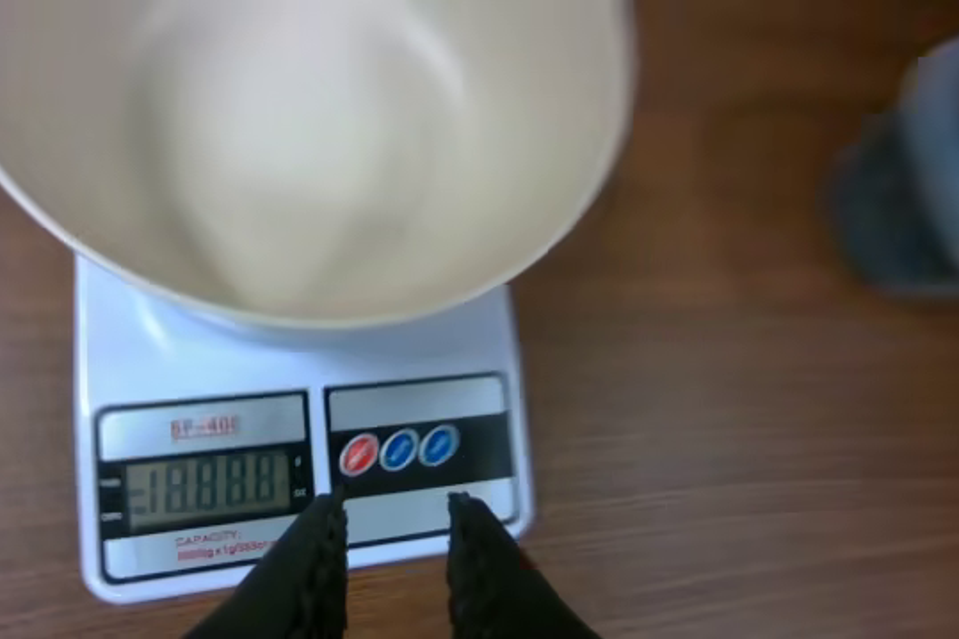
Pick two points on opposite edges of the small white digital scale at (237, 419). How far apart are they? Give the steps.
Actual span ≈ 15.2 cm
Edge pixels: (77, 431), (523, 414)
Span in pixels = √((523 - 77)² + (431 - 414)²) = 446 px
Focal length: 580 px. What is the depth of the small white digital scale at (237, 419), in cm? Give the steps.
Depth = focal length × actual span / span in pixels = 580 × 15.2 / 446 = 19.8 cm
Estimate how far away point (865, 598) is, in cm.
25.1
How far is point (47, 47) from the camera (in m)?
0.154
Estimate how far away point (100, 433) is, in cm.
18.3
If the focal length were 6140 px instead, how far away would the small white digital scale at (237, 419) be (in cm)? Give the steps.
Depth = focal length × actual span / span in pixels = 6140 × 15.2 / 446 = 209.3 cm
